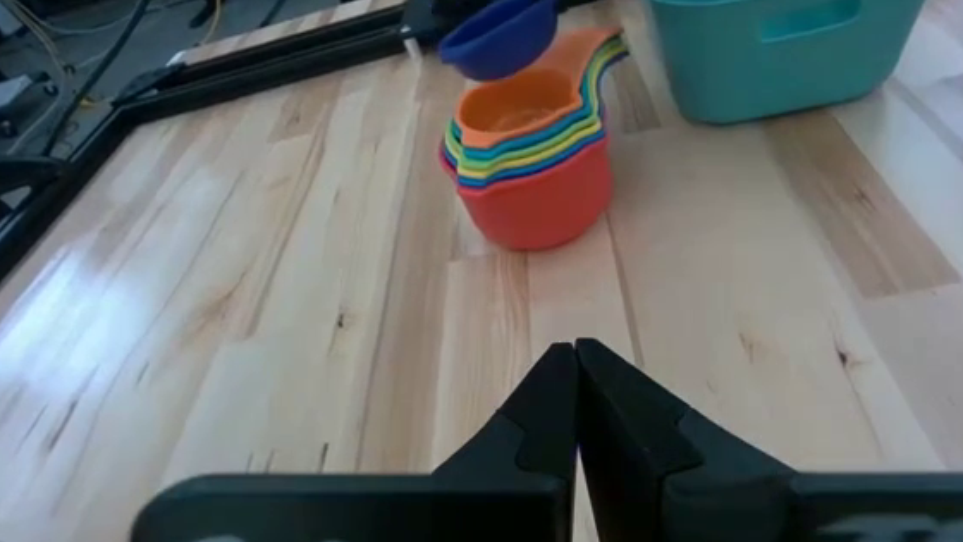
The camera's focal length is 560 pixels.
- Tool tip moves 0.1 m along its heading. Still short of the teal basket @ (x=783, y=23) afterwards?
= yes
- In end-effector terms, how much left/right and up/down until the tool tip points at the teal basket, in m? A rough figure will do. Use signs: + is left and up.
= -0.12, 0.08
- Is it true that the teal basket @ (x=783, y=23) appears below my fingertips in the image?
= no
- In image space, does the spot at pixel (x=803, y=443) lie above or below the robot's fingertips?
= below
